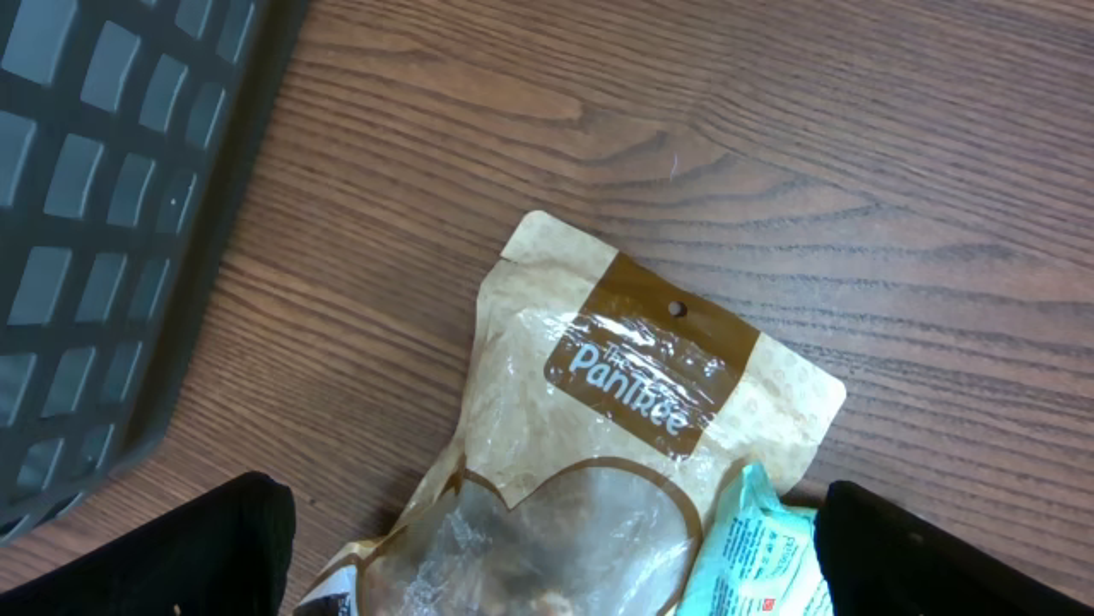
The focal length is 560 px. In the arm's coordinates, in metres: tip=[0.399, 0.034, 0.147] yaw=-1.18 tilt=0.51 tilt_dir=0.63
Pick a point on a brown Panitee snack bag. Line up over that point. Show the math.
Brown Panitee snack bag: pixel (633, 394)
Where the gripper would land: (587, 407)
Error right in the picture: about 0.018 m
Error up in the picture: about 0.004 m
Picture right, in the arm's axes = (cos(yaw), sin(yaw)) = (cos(-1.18), sin(-1.18)) = (0.381, -0.925)
Picture up, in the arm's axes = (-sin(yaw), cos(yaw)) = (0.925, 0.381)
Move = error right * picture right + error up * picture up = 0.018 * (0.381, -0.925) + 0.004 * (0.925, 0.381) = (0.011, -0.015) m
New position = tip + move = (0.399, 0.034) + (0.011, -0.015) = (0.410, 0.019) m
Length of the move = sqrt(0.011^2 + (-0.015)^2) = 0.019 m
Lined up to begin with (within 0.02 m)? 0.019 < 0.02, so yes
